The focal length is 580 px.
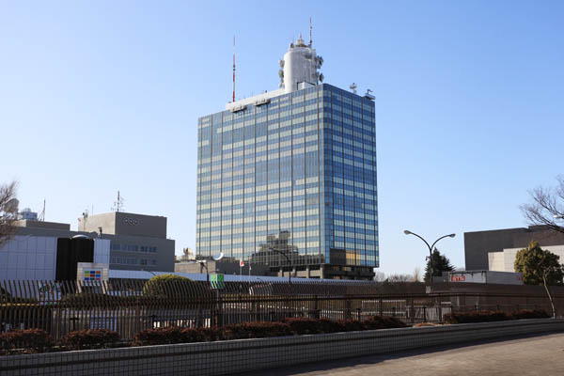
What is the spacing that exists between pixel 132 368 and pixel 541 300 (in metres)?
30.6

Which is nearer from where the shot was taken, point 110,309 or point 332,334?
point 110,309

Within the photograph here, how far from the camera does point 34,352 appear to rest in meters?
13.8

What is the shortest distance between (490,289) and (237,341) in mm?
36000

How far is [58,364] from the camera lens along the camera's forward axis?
13.4 m

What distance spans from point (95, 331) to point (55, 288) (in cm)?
149

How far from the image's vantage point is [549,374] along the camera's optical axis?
16031mm

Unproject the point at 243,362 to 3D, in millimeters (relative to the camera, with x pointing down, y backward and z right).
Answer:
(4989, -16625, -1089)

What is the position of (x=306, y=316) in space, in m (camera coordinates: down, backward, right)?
(4.56, -20.67, 0.89)

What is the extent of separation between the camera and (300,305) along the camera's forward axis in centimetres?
2050

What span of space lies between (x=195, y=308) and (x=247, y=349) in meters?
1.99

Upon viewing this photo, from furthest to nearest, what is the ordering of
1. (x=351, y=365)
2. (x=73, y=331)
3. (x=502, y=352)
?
1. (x=502, y=352)
2. (x=351, y=365)
3. (x=73, y=331)

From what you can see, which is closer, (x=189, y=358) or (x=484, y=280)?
(x=189, y=358)

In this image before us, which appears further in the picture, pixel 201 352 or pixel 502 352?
pixel 502 352

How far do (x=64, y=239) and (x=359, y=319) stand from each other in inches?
2226

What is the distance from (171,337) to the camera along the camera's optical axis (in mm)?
15984

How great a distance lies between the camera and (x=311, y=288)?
21.9 meters

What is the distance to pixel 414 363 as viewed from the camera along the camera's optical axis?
18266mm

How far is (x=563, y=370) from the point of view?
1662cm

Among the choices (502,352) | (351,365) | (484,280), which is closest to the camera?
(351,365)

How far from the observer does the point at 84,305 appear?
15242mm

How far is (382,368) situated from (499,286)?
1396 inches

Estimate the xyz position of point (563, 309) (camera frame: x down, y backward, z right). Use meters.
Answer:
(8.39, -40.03, 19.40)
